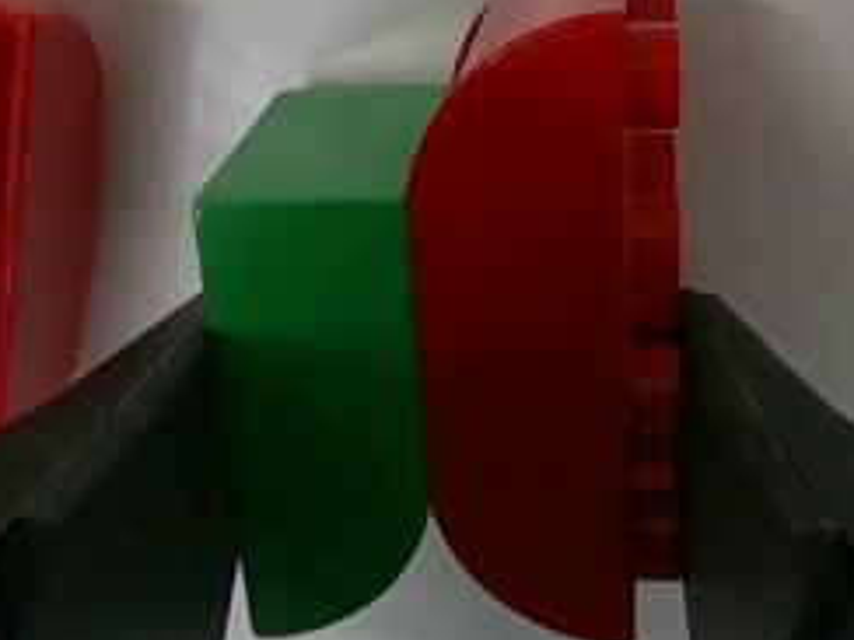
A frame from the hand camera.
If the camera image were flipped horizontally, on which side of the rounded red brick at pixel 537,330 would the green brick at pixel 316,368 appear, right or left?
Right.
A vertical partition drawn in the image halfway between the rounded red brick at pixel 537,330 and the green brick at pixel 316,368 splits the picture in two. Which part holds the green brick at pixel 316,368: left or right?
Left.
